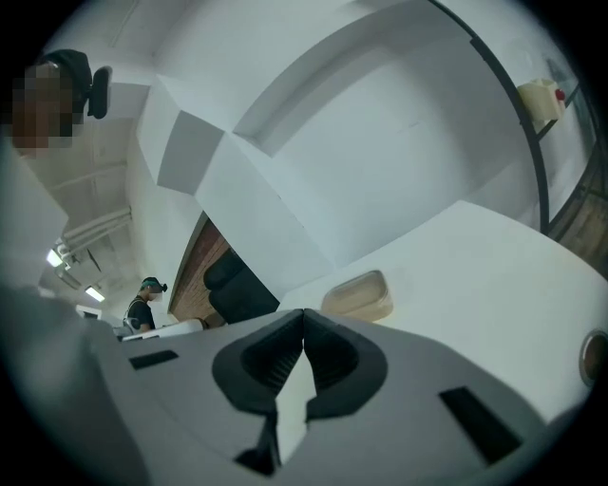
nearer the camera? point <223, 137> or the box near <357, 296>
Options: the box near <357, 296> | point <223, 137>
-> the box near <357, 296>
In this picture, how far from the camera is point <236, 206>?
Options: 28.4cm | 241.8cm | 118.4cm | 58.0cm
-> 58.0cm
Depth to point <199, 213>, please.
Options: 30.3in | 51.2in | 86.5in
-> 30.3in
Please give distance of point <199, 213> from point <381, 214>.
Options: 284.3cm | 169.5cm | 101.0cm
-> 101.0cm
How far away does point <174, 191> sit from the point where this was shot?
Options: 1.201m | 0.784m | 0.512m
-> 0.784m
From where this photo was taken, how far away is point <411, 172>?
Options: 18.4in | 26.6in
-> 18.4in
